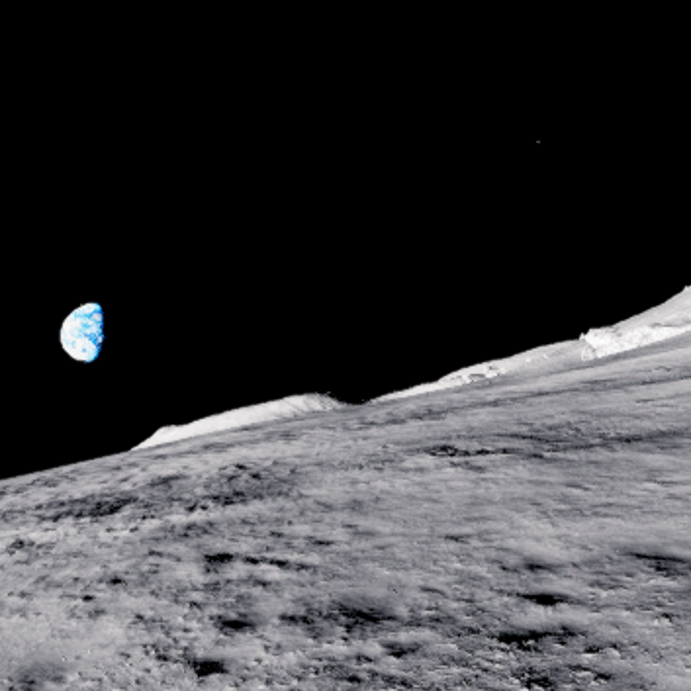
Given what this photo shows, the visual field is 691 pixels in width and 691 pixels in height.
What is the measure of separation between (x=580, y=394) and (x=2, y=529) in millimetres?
24996

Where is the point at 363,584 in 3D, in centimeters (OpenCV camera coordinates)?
(34, 360, 948)

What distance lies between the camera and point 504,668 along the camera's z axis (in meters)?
6.21

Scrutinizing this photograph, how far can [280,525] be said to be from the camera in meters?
14.5

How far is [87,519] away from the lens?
72.0ft

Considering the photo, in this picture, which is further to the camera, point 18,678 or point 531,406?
point 531,406

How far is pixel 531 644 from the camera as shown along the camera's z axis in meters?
6.57

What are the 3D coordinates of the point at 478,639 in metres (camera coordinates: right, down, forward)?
(1.55, 3.34, 6.96)

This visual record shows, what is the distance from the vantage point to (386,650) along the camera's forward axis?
7.15 m

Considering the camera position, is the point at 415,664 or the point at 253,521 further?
the point at 253,521

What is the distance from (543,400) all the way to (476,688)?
1041 inches

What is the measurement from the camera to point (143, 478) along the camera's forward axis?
32.5 m

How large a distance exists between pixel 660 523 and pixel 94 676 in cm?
832

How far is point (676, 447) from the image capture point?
14.9 meters

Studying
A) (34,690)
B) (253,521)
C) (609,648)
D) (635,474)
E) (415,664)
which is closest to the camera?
(609,648)

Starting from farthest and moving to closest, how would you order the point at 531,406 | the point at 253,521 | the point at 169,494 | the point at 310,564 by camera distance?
the point at 531,406
the point at 169,494
the point at 253,521
the point at 310,564

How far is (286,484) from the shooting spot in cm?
2018

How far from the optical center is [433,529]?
1167 cm

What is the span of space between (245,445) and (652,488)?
31350mm

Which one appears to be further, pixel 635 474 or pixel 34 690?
pixel 635 474

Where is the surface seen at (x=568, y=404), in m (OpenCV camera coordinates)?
(10.28, 2.74, 27.28)

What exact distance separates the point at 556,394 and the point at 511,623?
1058 inches

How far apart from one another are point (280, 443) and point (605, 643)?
30.5 meters
